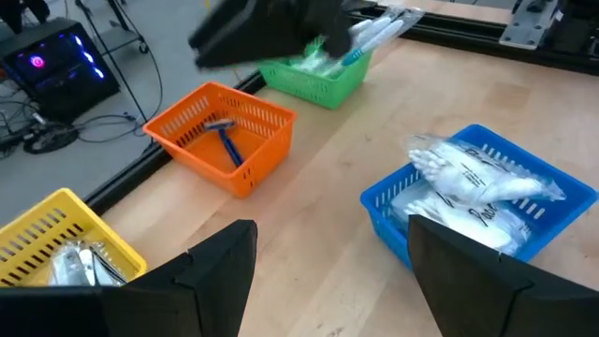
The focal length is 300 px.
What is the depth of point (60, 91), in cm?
195.5
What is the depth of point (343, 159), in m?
0.362
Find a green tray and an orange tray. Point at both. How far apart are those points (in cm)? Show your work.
Green tray: pixel (323, 90), depth ≈ 40.3 cm
Orange tray: pixel (258, 134), depth ≈ 39.5 cm
Offset in the image plane ≈ 10.3 cm
Depth offset = 40.3 - 39.5 = 0.8 cm
Total distance = √(offset in the image plane² + depth offset²) = √(10.3² + 0.8²) = 10.3 cm
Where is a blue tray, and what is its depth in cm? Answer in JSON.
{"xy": [547, 215], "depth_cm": 25.4}
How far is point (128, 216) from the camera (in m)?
0.338
